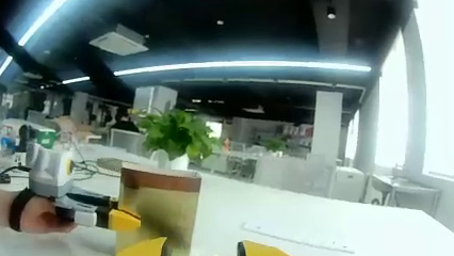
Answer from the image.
The estimated width of the green plant located at (177, 132) is 269 mm.
The camera is separated from the green plant located at (177, 132) by 929 mm.
